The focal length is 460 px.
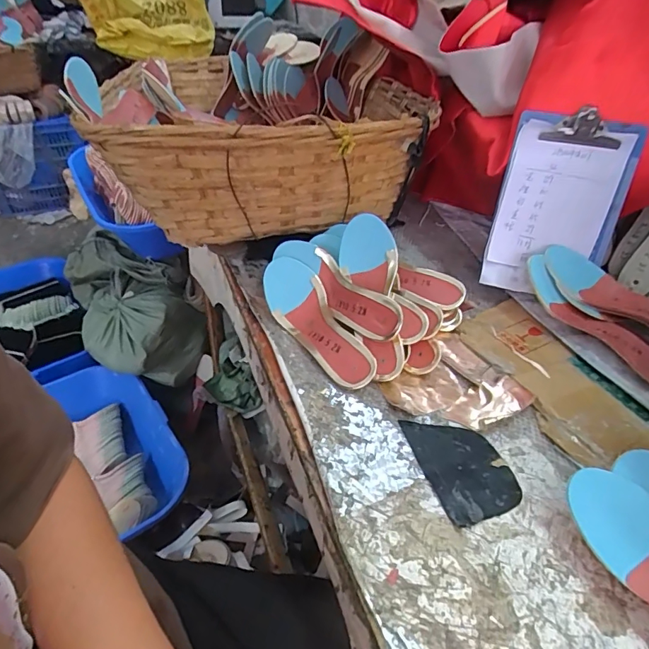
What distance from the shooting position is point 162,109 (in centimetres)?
78.5

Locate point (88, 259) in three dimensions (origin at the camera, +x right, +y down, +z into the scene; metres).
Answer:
(-0.683, -0.187, 1.313)

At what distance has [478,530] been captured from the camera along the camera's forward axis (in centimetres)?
38.1

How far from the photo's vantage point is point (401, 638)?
32.0cm

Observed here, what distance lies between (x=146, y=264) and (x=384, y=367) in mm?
1002

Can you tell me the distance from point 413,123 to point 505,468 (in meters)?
0.41

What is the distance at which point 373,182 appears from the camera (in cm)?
61.7

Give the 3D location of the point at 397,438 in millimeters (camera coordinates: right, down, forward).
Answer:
(72, 113, 451)

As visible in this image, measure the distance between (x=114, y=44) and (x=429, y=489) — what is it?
2.46 metres

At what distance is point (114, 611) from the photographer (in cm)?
28.0

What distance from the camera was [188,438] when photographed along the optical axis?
1255mm

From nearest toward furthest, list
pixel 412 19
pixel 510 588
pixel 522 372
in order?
pixel 510 588
pixel 522 372
pixel 412 19

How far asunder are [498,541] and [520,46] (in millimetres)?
594

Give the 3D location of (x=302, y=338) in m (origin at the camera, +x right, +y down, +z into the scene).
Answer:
(-0.027, 0.017, 0.551)

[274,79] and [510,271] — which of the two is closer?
[510,271]

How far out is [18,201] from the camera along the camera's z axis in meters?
2.31

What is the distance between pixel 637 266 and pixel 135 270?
1.17m

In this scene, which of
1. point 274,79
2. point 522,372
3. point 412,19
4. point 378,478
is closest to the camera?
point 378,478

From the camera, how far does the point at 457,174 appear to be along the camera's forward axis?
0.80 meters

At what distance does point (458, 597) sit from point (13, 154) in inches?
99.06

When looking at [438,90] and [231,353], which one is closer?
[438,90]

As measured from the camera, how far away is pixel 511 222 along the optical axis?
0.60 meters

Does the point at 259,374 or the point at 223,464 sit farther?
the point at 223,464
